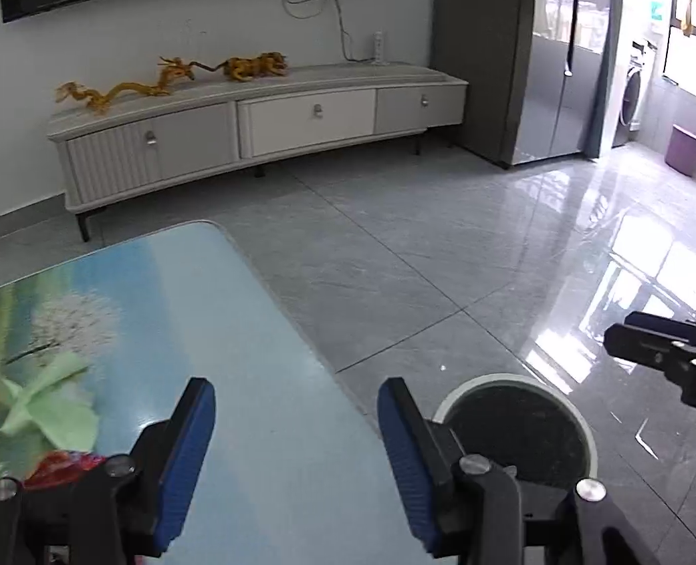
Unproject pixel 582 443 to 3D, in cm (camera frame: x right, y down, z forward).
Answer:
(33.4, 22.0, 47.6)

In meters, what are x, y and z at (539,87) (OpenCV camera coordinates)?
(0.962, -0.933, 1.687)

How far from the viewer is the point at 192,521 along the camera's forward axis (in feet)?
0.664

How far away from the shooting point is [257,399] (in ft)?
0.918

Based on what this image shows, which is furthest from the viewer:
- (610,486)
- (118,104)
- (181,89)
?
(181,89)

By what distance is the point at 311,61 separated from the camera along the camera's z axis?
5.382ft

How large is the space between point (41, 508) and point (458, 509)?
3.35 inches

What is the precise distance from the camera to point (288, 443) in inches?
10.04

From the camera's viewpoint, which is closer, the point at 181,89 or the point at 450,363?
the point at 450,363

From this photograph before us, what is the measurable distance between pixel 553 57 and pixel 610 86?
0.773 m

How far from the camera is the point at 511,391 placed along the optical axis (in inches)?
22.09

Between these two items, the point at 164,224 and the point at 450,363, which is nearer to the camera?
the point at 450,363

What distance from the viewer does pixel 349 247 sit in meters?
1.269

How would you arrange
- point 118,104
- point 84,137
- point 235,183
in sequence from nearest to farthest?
point 84,137
point 118,104
point 235,183

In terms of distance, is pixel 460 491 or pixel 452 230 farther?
pixel 452 230

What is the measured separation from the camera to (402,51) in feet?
6.166

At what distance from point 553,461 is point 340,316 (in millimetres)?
633

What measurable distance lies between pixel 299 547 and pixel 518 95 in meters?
1.971

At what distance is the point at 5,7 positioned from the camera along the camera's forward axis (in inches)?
29.30

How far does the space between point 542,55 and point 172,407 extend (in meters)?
2.048

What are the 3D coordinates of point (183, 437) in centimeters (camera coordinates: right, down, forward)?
(-3.7, 3.6, 8.4)

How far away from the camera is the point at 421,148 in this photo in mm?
2011

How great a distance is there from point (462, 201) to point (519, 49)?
81.0 centimetres
